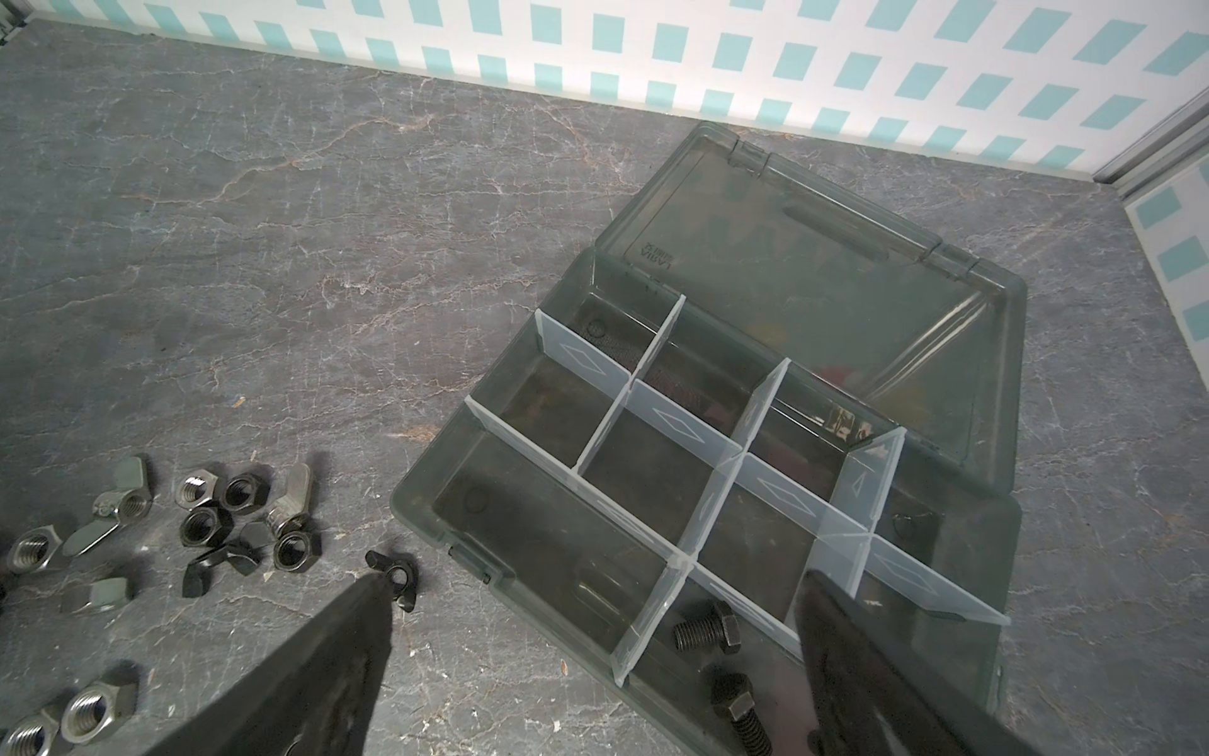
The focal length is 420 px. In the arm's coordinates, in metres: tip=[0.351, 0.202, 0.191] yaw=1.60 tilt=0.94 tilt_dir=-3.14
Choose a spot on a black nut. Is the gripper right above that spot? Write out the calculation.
Black nut: at (208, 523)
Spot straight below the gripper: (585, 603)
Gap right in the image ≈ -0.233 m
Gap up in the image ≈ 0.039 m
Image right, in the arm's axes = (cos(yaw), sin(yaw)) = (cos(1.60), sin(1.60)) = (-0.029, 1.000)
Image up, in the arm's axes = (-sin(yaw), cos(yaw)) = (-1.000, -0.029)
Move = gap right · image right + gap up · image up = -0.233 · (-0.029, 1.000) + 0.039 · (-1.000, -0.029) = (-0.032, -0.234) m
New position = tip + move = (0.351, 0.202) + (-0.032, -0.234) = (0.319, -0.032) m
Length of the move = √((-0.032)² + (-0.234)²) = 0.236 m
Lined up (within 0.02 m)? 0.236 ≥ 0.02, so no
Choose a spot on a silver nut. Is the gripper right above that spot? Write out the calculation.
Silver nut: at (98, 710)
Spot straight below the gripper: (585, 603)
Gap right in the image ≈ -0.250 m
Gap up in the image ≈ -0.048 m
Image right, in the arm's axes = (cos(yaw), sin(yaw)) = (cos(1.60), sin(1.60)) = (-0.029, 1.000)
Image up, in the arm's axes = (-sin(yaw), cos(yaw)) = (-1.000, -0.029)
Move = gap right · image right + gap up · image up = -0.250 · (-0.029, 1.000) + (-0.048) · (-1.000, -0.029) = (0.055, -0.249) m
New position = tip + move = (0.351, 0.202) + (0.055, -0.249) = (0.406, -0.047) m
Length of the move = √(0.055² + (-0.249)²) = 0.255 m
Lined up (within 0.02 m)? 0.255 ≥ 0.02, so no
